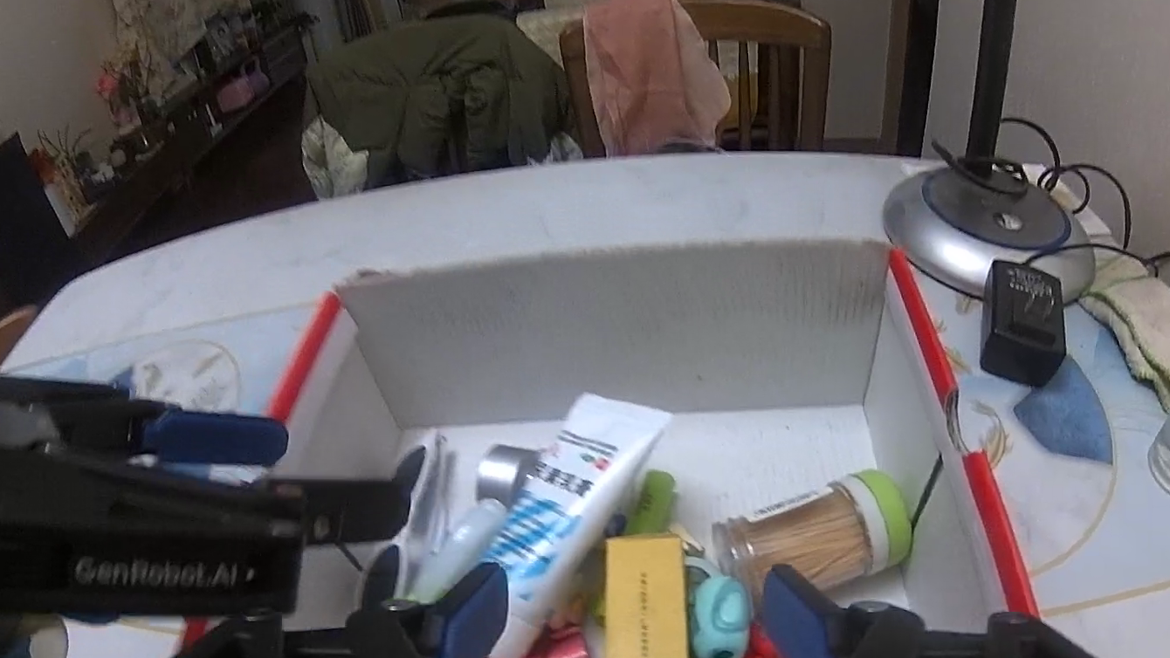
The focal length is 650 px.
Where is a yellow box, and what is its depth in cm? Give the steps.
Location: (644, 629)
Edges: (602, 632), (688, 629)
Size in the image = sqrt((688 - 602)**2 + (632 - 629)**2) = 86 px
Real size ~ 3.2 cm
Depth = focal length * real size / size in the image = 650 * 3.2 / 86 = 24.2 cm
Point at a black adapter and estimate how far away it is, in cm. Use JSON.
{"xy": [1024, 337], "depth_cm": 33.5}
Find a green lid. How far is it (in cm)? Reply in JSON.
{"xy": [891, 519], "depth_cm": 25.9}
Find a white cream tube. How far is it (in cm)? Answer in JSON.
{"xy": [583, 503], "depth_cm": 25.5}
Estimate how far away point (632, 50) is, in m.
0.951
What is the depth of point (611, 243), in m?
0.488
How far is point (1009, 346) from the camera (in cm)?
34.1
